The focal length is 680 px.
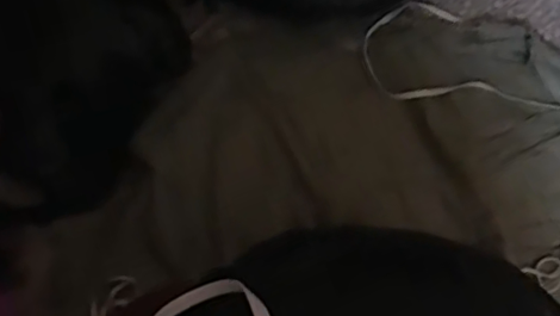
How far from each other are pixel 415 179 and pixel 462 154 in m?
0.075

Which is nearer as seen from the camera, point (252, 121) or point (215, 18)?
point (252, 121)

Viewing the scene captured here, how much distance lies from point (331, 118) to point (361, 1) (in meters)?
0.164

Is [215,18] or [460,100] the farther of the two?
[215,18]

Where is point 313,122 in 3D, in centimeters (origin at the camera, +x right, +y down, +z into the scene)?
(4.3, -4.5, 85.3)

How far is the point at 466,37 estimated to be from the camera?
3.091 feet

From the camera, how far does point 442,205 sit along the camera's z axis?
81.5 centimetres

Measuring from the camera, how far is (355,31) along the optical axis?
0.916 metres

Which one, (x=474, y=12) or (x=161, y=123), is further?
(x=474, y=12)

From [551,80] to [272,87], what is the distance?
1.217 feet

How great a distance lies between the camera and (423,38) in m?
0.937

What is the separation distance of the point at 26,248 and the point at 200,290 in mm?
505

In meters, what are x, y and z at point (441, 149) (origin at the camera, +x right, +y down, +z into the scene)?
(0.202, -0.011, 0.849)

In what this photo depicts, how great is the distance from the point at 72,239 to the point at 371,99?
1.372ft

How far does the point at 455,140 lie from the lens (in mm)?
859

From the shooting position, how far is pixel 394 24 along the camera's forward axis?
0.949 m

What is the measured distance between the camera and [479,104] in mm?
886

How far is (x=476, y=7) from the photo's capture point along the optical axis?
0.972m

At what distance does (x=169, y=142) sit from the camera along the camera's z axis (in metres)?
0.863

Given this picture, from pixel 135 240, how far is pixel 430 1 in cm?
53.2

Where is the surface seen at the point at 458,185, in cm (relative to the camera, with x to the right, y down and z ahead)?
(21.7, 3.3, 82.9)
